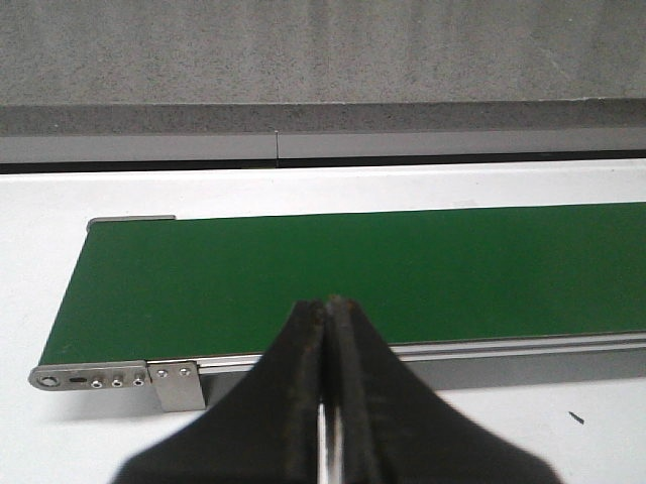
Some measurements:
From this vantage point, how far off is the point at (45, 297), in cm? 47.6 cm
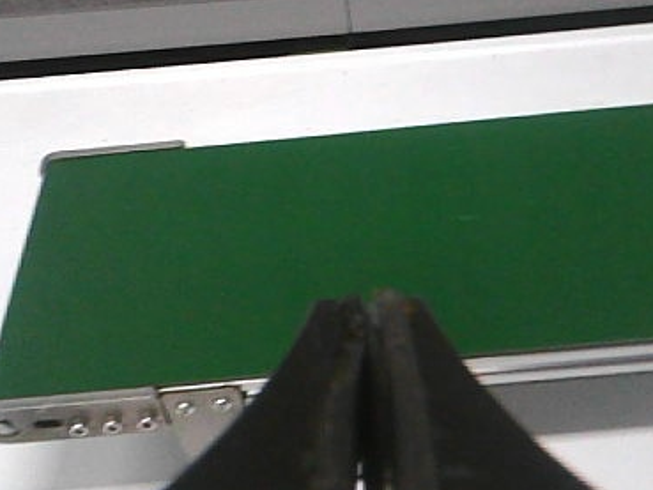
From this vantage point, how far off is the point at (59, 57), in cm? 63.7 cm
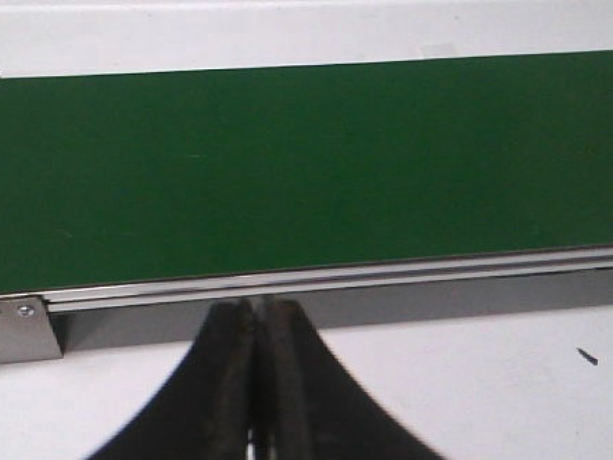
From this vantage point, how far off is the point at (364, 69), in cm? 43.3 cm
